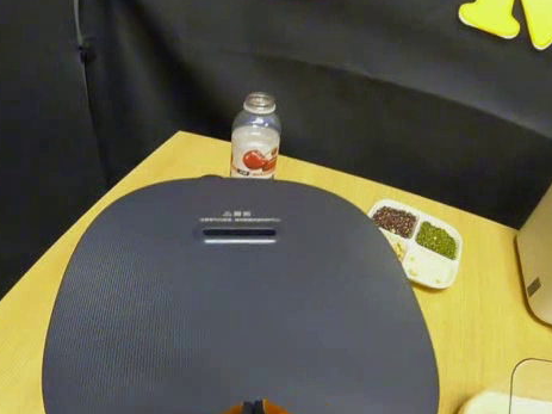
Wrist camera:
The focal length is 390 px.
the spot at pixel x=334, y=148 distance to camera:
73 cm.
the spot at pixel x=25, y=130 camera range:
66 cm.
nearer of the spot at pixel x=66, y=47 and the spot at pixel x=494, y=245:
The spot at pixel x=494, y=245.
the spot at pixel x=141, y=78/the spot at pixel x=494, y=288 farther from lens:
The spot at pixel x=141, y=78.
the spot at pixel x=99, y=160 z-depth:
88 cm.
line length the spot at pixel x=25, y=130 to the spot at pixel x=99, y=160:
24 cm.
